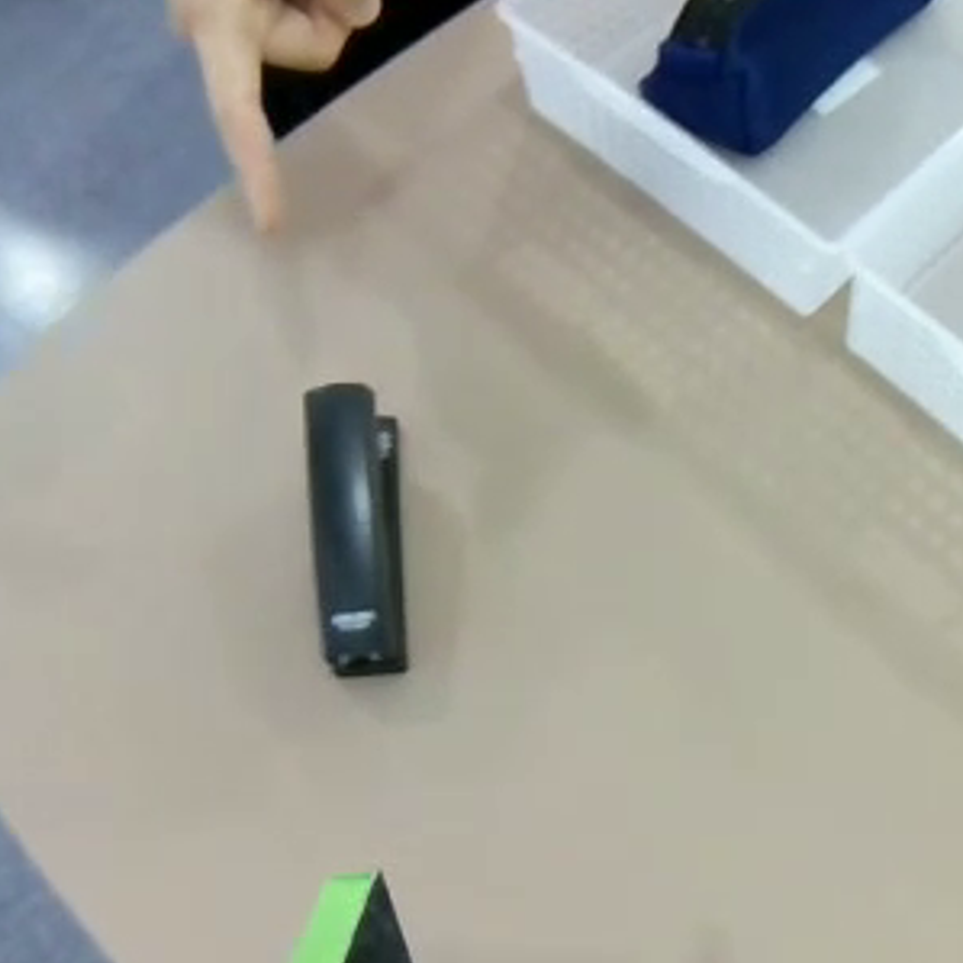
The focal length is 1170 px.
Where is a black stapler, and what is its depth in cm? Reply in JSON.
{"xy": [355, 529], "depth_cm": 46.0}
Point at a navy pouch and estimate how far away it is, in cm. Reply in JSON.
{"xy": [797, 8], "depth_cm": 54.3}
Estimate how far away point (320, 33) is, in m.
0.479
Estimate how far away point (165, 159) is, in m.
1.700
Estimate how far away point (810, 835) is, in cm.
46.8
